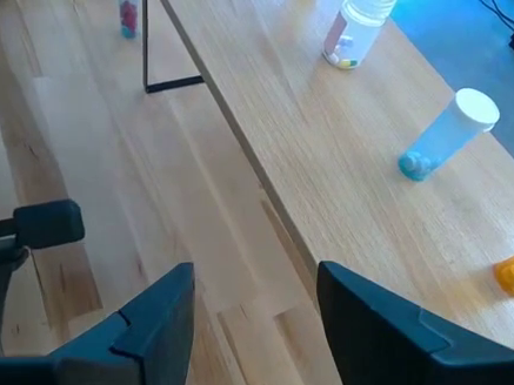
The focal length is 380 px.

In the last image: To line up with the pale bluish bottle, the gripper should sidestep right.
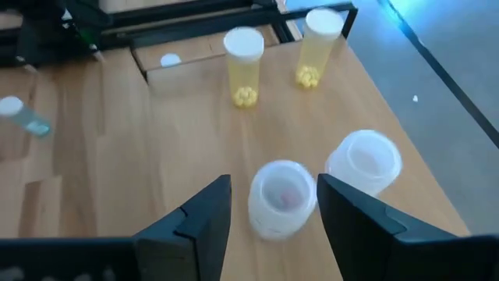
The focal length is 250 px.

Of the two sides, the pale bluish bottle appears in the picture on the left.
